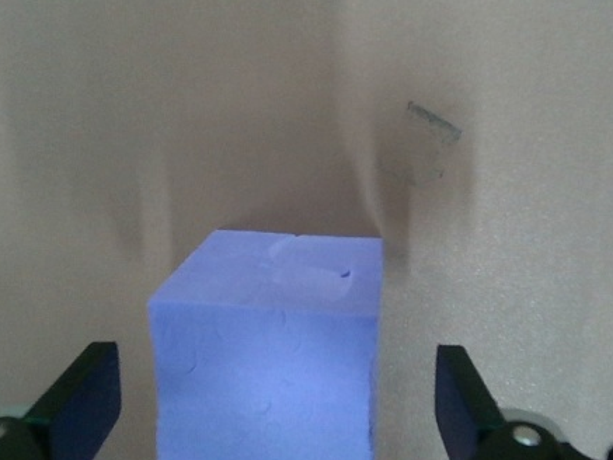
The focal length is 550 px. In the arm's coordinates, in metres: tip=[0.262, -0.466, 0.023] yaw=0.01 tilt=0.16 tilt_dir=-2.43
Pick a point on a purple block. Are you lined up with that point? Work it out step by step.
Purple block: at (267, 363)
Going straight down, the gripper lands at: (277, 376)
Error right in the picture ≈ 0.002 m
Error up in the picture ≈ 0.020 m
Picture right, in the arm's axes = (cos(yaw), sin(yaw)) = (cos(0.01), sin(0.01)) = (1.000, 0.010)
Picture up, in the arm's axes = (-sin(yaw), cos(yaw)) = (-0.010, 1.000)
Move = error right · picture right + error up · picture up = 0.002 · (1.000, 0.010) + 0.020 · (-0.010, 1.000) = (0.002, 0.020) m
Goal = tip + move = (0.262, -0.466) + (0.002, 0.020) = (0.264, -0.446) m
Length of the move = √(0.002² + 0.020²) = 0.02010 m
Lined up (within 0.02 m)? 0.02010 ≥ 0.02, so no
